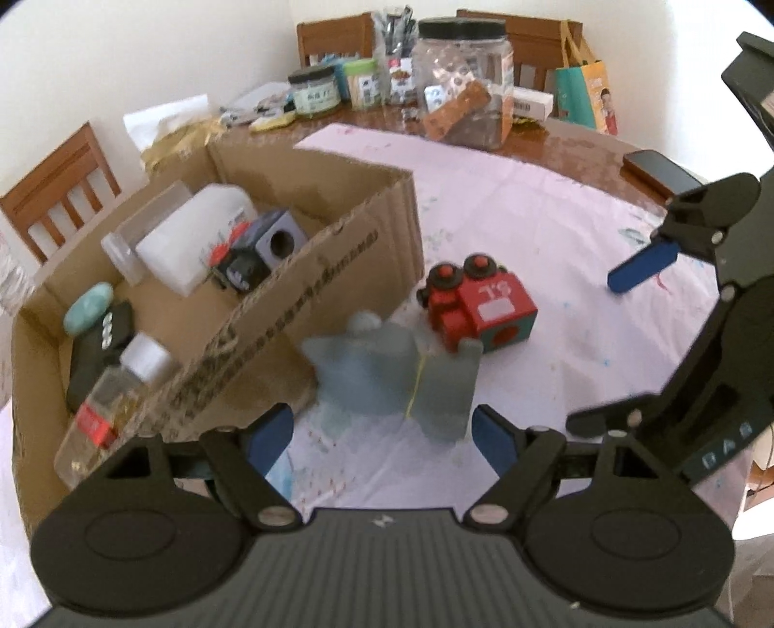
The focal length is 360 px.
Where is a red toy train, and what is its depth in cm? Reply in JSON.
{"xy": [479, 299], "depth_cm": 17.7}
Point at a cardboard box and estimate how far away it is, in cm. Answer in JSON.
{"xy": [361, 260], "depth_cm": 16.2}
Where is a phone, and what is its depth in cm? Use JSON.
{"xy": [651, 166], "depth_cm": 27.8}
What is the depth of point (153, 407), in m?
0.103
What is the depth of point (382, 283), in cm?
18.4
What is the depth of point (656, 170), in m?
0.272
